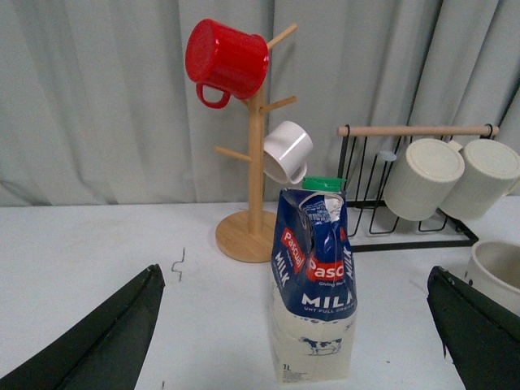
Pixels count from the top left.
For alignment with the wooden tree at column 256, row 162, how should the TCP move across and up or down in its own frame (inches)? 0.5 inches to the left / 4.2 inches down.
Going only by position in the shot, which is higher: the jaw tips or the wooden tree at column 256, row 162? The wooden tree at column 256, row 162.
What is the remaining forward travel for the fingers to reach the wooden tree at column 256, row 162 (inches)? About 13.0 inches.
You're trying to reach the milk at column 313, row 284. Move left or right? Right.
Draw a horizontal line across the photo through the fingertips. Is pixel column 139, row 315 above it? No.
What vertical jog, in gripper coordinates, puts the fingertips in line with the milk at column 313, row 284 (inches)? 4.0 inches down.
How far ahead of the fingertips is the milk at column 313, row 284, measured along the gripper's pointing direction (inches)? About 3.8 inches.
